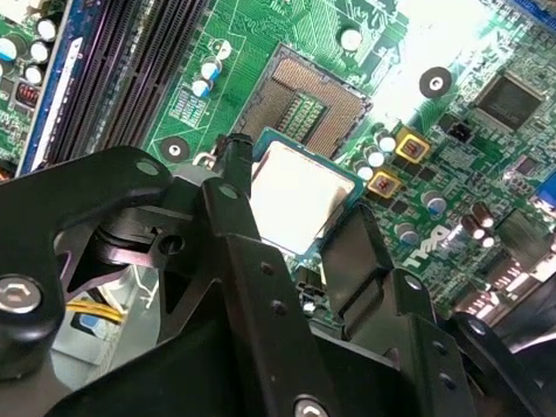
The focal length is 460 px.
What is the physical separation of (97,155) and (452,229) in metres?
0.165

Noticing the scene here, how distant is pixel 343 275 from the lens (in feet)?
0.462

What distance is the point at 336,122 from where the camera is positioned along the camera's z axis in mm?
185

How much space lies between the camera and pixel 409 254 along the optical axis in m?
0.220

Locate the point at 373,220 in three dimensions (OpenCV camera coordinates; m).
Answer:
(0.030, 0.004, 0.149)

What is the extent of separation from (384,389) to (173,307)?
0.050 meters

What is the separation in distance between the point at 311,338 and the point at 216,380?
0.017m

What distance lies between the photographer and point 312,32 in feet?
0.558

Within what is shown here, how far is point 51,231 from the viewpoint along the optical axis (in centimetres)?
7.6

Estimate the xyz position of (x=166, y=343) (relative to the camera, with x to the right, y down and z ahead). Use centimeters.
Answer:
(-1.8, 2.1, 7.1)

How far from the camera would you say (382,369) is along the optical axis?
0.292 ft

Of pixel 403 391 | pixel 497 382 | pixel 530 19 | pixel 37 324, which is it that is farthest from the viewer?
pixel 530 19

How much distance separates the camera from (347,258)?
0.143 metres

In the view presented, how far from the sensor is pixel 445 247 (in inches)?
8.57

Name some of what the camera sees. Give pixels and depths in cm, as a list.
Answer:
- socket [313, 92]: 17.9 cm
- cpu [299, 186]: 14.9 cm

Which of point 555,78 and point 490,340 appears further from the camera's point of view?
point 555,78

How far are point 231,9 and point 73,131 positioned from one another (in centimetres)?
7.8

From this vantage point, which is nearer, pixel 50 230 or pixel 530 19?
pixel 50 230
